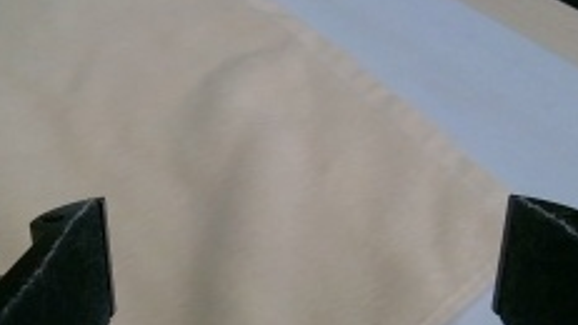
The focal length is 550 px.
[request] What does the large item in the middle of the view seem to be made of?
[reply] Soft fabric
[request] What is the Euclidean distance between the towel seen at column 93, row 98 and the spot at pixel column 111, row 131? Tell me briefly.
[reply] About 1.1 in, straight-line.
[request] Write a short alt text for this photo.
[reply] Beige cloth on a pale blue surface, between dark gripper fingers
[request] Guess how far the spot at pixel column 138, row 193 is from the lens. Tell me briefly.
[reply] Maybe 9.6 in.
[request] which is nearer, the spot at pixel column 449, row 293 or the spot at pixel column 111, row 131
Answer in a sentence.
[reply] It looks like the spot at pixel column 449, row 293 is nearer.
[request] From the viewpoint of this shot, is the spot at pixel column 78, row 31 under 8 in away?
[reply] no
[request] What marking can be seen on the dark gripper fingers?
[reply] A thin, pale diagonal line
